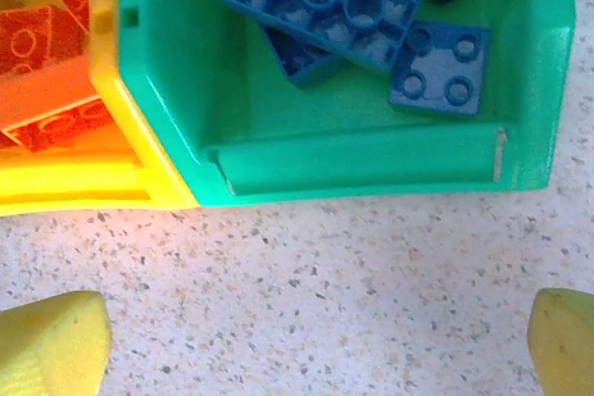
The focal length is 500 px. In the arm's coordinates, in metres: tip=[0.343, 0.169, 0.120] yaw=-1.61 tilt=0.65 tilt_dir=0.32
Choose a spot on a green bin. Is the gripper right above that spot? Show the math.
Green bin: pixel (348, 165)
Going straight down, the gripper lands at: (390, 257)
Gap right in the picture: about -0.007 m
Gap up in the picture: about 0.033 m
Picture right, in the arm's axes = (cos(yaw), sin(yaw)) = (cos(-1.61), sin(-1.61)) = (-0.039, -0.999)
Picture up, in the arm's axes = (-sin(yaw), cos(yaw)) = (0.999, -0.039)
Move = gap right * picture right + gap up * picture up = -0.007 * (-0.039, -0.999) + 0.033 * (0.999, -0.039) = (0.033, 0.006) m
Target = tip + move = (0.343, 0.169) + (0.033, 0.006) = (0.376, 0.175) m
Distance to move = sqrt(0.033^2 + 0.006^2) = 0.034 m
Lined up (within 0.02 m)? 0.034 >= 0.02, so no
